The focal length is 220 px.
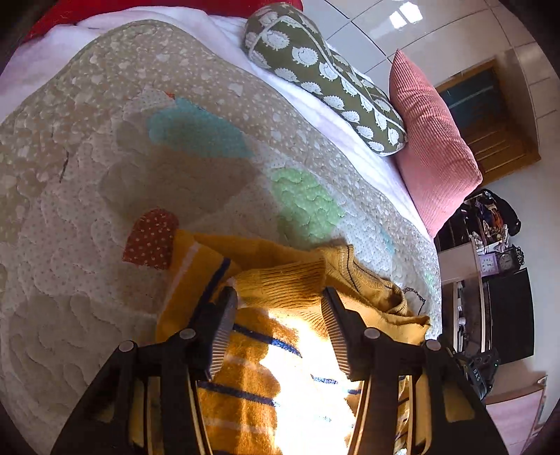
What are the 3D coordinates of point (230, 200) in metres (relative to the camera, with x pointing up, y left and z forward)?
(0.027, 0.037, 0.162)

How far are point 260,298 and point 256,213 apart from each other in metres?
0.077

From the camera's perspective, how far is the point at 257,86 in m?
0.206

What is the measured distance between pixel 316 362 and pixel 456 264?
1.727 m

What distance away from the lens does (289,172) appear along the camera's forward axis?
20.9 centimetres

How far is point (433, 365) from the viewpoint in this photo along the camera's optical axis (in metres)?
0.052

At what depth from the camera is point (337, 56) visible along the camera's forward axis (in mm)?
328

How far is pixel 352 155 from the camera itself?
32.9 cm

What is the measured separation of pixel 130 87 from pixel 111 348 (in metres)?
0.201

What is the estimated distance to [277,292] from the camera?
122mm

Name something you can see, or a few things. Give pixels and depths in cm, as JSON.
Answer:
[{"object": "quilt", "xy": [105, 175], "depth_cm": 10.4}]

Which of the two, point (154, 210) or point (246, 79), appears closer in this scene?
point (154, 210)

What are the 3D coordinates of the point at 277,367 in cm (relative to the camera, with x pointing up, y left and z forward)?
(-8.6, 0.1, 12.1)

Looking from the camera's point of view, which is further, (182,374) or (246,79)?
(246,79)

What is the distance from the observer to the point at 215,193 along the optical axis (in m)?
0.156

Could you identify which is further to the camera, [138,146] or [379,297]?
[379,297]

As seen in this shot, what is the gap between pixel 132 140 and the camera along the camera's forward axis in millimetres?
120

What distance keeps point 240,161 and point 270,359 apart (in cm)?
15.6
